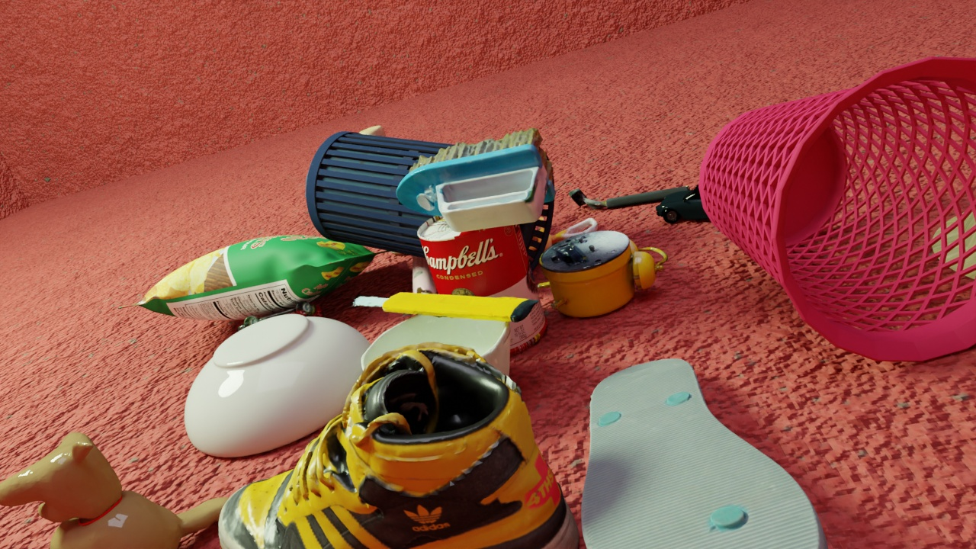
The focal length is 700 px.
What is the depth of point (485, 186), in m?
0.540
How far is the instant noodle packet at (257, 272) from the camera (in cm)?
81.6
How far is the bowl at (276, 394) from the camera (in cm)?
63.1
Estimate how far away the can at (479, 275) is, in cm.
61.3
